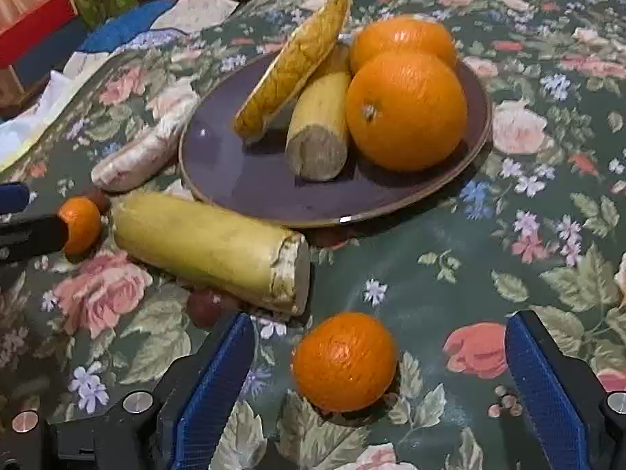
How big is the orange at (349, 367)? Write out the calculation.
True span ≈ 3.3 cm
Edge pixels: (311, 329), (381, 399)
Span in the image = √((381 − 311)² + (399 − 329)²) = 99 px
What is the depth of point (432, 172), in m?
0.21
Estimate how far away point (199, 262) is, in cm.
16.7
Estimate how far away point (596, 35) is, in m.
0.34
